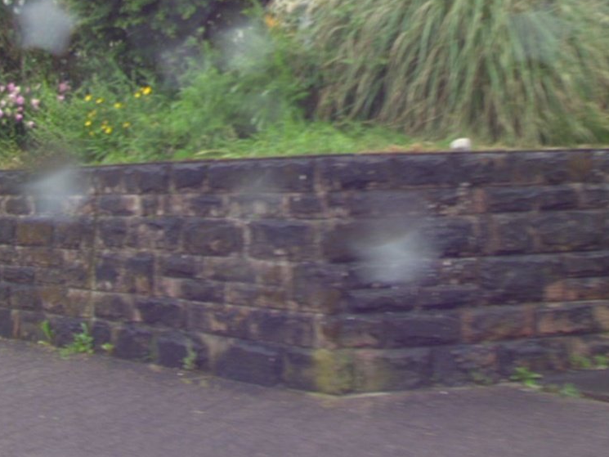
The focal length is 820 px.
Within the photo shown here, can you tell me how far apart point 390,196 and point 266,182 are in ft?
2.68

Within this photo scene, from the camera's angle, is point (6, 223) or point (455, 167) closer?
point (455, 167)

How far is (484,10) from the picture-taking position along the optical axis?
6074 mm

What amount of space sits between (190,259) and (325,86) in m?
1.75

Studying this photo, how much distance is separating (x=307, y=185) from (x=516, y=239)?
1387 mm

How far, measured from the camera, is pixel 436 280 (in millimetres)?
5205

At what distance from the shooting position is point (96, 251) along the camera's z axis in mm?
6292

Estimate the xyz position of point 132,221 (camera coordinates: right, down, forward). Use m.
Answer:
(-1.30, -0.05, 6.07)

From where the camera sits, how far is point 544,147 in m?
5.96

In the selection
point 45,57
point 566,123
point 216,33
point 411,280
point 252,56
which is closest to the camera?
point 411,280

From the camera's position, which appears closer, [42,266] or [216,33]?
[42,266]

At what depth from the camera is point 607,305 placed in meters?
5.46

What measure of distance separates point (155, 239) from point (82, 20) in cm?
296

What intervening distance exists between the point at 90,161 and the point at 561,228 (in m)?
4.23

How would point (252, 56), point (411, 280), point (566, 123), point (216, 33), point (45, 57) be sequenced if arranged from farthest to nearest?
1. point (45, 57)
2. point (216, 33)
3. point (252, 56)
4. point (566, 123)
5. point (411, 280)

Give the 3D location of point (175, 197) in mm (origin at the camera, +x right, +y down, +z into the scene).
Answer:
(-934, -218, 5834)

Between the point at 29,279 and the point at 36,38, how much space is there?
3539 millimetres

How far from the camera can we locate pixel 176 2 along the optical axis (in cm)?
743

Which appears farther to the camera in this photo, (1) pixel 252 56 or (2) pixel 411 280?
(1) pixel 252 56

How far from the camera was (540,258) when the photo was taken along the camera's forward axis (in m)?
5.36

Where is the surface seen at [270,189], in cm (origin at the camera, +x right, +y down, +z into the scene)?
(-22, -25, 534)

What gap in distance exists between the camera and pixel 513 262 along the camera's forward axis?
5320 millimetres

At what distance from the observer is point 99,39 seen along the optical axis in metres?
7.98
